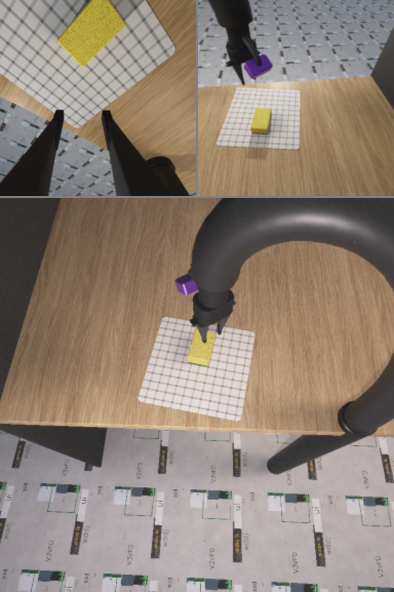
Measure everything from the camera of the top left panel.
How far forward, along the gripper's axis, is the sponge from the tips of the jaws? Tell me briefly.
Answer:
Around 11.7 cm to go.
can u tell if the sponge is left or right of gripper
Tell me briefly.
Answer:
I'm going with right.
